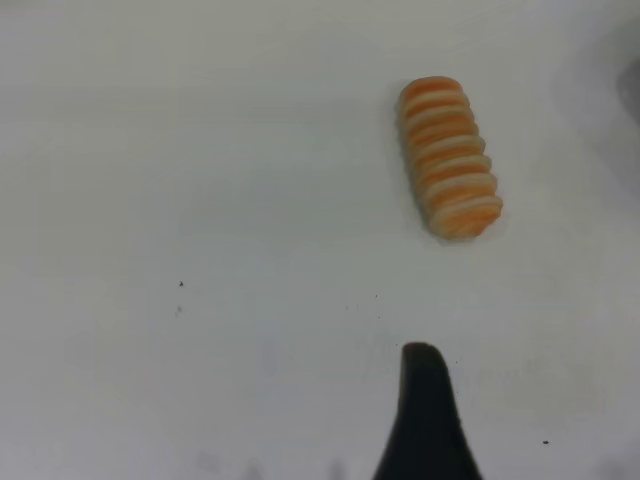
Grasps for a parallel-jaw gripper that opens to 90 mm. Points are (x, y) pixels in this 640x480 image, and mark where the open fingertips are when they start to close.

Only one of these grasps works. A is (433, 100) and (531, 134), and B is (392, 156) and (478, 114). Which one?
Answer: B

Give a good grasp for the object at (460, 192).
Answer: [[399, 185], [491, 152]]

